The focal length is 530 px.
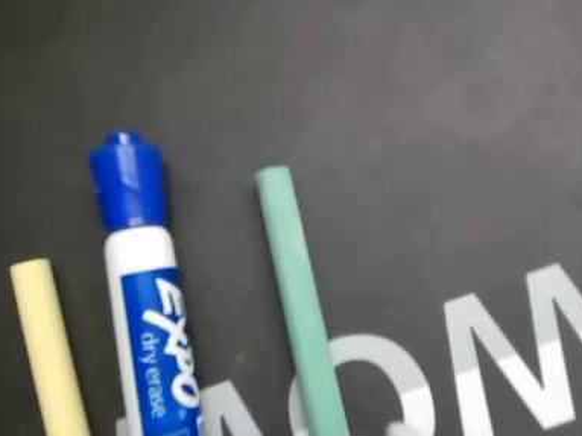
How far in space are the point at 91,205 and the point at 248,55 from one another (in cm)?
6.3

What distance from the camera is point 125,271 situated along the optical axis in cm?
13.8

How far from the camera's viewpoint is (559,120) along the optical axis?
0.14m

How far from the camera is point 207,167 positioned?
0.513ft

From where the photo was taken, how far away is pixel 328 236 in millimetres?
148

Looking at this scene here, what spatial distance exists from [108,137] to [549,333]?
0.422ft

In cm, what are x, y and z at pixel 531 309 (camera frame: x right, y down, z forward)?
(6.4, 2.4, 13.5)

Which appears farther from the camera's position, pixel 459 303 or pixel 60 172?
pixel 60 172

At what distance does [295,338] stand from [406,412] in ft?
0.12

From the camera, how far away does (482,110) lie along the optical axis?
0.14 m

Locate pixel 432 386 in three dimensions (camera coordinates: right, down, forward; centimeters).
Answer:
(3.7, 4.5, 13.8)

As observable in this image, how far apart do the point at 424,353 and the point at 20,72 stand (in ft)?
0.48

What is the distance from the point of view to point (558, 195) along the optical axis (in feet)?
0.45

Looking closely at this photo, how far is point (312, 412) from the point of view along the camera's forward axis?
134 millimetres

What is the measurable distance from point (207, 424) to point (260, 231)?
0.175 feet

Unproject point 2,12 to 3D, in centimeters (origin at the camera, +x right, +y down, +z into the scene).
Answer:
(-8.9, -6.4, 17.5)

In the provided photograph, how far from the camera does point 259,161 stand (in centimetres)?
15.4

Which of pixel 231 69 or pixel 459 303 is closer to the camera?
pixel 459 303

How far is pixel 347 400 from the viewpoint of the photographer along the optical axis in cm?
14.1

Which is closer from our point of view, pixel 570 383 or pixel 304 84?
pixel 570 383

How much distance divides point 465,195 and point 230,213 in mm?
67
